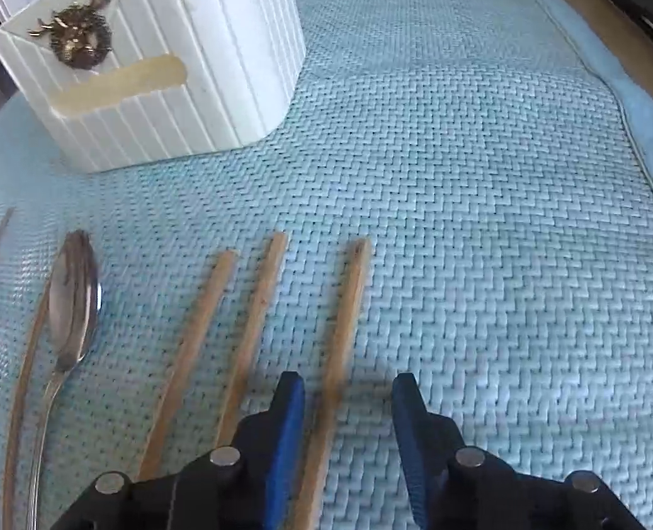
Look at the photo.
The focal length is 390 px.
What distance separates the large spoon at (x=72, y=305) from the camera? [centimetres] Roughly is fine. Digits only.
14
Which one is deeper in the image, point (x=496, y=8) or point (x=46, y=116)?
point (x=496, y=8)
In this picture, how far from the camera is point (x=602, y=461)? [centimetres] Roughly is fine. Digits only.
9
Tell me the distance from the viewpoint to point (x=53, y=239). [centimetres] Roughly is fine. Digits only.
20
